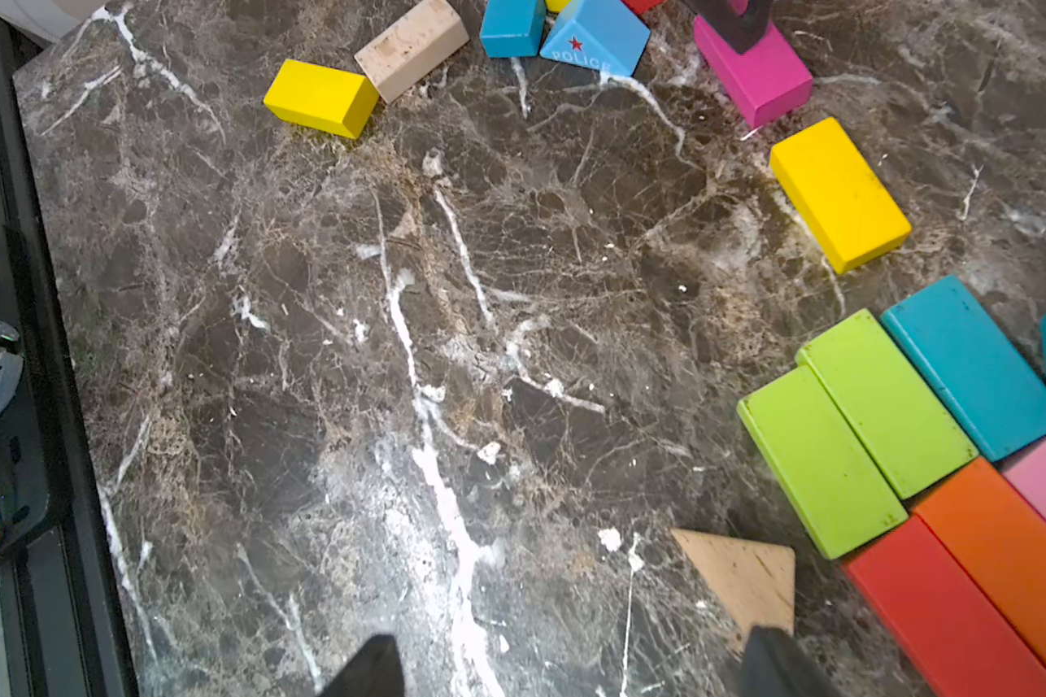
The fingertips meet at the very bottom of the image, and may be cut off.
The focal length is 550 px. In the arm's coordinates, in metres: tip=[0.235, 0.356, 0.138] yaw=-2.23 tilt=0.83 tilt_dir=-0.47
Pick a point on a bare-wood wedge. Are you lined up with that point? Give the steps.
Bare-wood wedge: pixel (745, 573)
Spot straight below the gripper: (642, 604)
Error right in the picture ≈ 0.036 m
Error up in the picture ≈ 0.012 m
Picture right, in the arm's axes = (cos(yaw), sin(yaw)) = (cos(-2.23), sin(-2.23)) = (-0.612, -0.790)
Picture up, in the arm's axes = (-sin(yaw), cos(yaw)) = (0.790, -0.612)
Move = error right × picture right + error up × picture up = 0.036 × (-0.612, -0.790) + 0.012 × (0.790, -0.612) = (-0.013, -0.036) m
Goal = tip + move = (0.235, 0.356) + (-0.013, -0.036) = (0.222, 0.320) m
Length of the move = √((-0.013)² + (-0.036)²) = 0.038 m
Lined up (within 0.02 m)? 0.038 ≥ 0.02, so no
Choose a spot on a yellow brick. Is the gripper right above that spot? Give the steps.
Yellow brick: pixel (322, 98)
Spot straight below the gripper: (642, 604)
Error right in the picture ≈ -0.170 m
Error up in the picture ≈ 0.240 m
Picture right, in the arm's axes = (cos(yaw), sin(yaw)) = (cos(-2.23), sin(-2.23)) = (-0.612, -0.790)
Picture up, in the arm's axes = (-sin(yaw), cos(yaw)) = (0.790, -0.612)
Move = error right × picture right + error up × picture up = -0.170 × (-0.612, -0.790) + 0.240 × (0.790, -0.612) = (0.294, -0.013) m
Goal = tip + move = (0.235, 0.356) + (0.294, -0.013) = (0.529, 0.343) m
Length of the move = √(0.294² + (-0.013)²) = 0.294 m
Lined up (within 0.02 m)? 0.294 ≥ 0.02, so no
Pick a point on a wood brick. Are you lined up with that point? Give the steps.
Wood brick: pixel (413, 45)
Spot straight below the gripper: (642, 604)
Error right in the picture ≈ -0.117 m
Error up in the picture ≈ 0.264 m
Picture right, in the arm's axes = (cos(yaw), sin(yaw)) = (cos(-2.23), sin(-2.23)) = (-0.612, -0.790)
Picture up, in the arm's axes = (-sin(yaw), cos(yaw)) = (0.790, -0.612)
Move = error right × picture right + error up × picture up = -0.117 × (-0.612, -0.790) + 0.264 × (0.790, -0.612) = (0.280, -0.069) m
Goal = tip + move = (0.235, 0.356) + (0.280, -0.069) = (0.515, 0.287) m
Length of the move = √(0.280² + (-0.069)²) = 0.288 m
Lined up (within 0.02 m)? 0.288 ≥ 0.02, so no
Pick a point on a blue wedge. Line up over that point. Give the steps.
Blue wedge: pixel (594, 31)
Spot straight below the gripper: (642, 604)
Error right in the picture ≈ -0.014 m
Error up in the picture ≈ 0.243 m
Picture right, in the arm's axes = (cos(yaw), sin(yaw)) = (cos(-2.23), sin(-2.23)) = (-0.612, -0.790)
Picture up, in the arm's axes = (-sin(yaw), cos(yaw)) = (0.790, -0.612)
Move = error right × picture right + error up × picture up = -0.014 × (-0.612, -0.790) + 0.243 × (0.790, -0.612) = (0.201, -0.138) m
Goal = tip + move = (0.235, 0.356) + (0.201, -0.138) = (0.436, 0.218) m
Length of the move = √(0.201² + (-0.138)²) = 0.244 m
Already lined up (within 0.02 m)? 0.244 ≥ 0.02, so no
